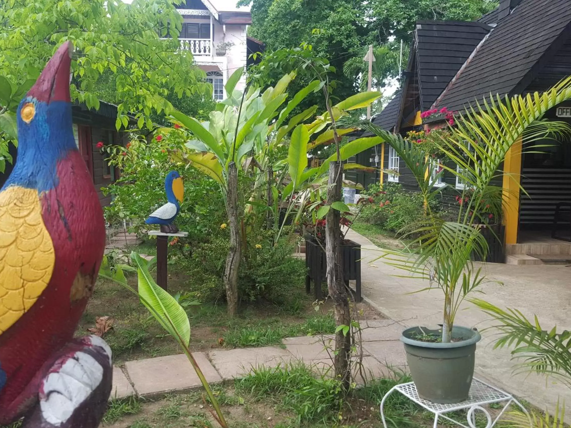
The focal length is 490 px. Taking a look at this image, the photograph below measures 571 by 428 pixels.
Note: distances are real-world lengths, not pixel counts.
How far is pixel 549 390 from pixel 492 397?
0.93 meters

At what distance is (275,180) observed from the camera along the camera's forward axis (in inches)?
245

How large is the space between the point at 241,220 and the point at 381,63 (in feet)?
59.7

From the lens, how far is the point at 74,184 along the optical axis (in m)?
1.63

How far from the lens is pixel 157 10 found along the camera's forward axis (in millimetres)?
4883

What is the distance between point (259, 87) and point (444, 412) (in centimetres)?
330

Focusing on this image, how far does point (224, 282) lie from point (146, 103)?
215 centimetres

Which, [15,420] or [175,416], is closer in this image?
[15,420]

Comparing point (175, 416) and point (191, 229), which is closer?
point (175, 416)

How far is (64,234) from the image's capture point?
154cm

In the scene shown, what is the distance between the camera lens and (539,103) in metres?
2.82

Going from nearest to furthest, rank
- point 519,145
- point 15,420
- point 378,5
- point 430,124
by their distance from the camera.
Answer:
point 15,420, point 519,145, point 430,124, point 378,5

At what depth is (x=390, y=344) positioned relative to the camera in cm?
428

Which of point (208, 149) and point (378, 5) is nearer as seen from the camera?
point (208, 149)

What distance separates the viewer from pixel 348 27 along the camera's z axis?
2207 centimetres

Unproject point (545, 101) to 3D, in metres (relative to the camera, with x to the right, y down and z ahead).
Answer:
(1.45, -0.63, 2.80)

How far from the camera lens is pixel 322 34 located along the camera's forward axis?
20090 millimetres

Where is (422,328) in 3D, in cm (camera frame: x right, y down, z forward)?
(91, 76, 331)

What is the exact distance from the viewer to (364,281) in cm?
684

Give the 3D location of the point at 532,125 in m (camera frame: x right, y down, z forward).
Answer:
(1.51, -0.54, 3.06)

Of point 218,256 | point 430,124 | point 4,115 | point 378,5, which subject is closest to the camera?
point 4,115

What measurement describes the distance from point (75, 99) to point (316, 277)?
3346 millimetres

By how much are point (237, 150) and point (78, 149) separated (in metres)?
2.91
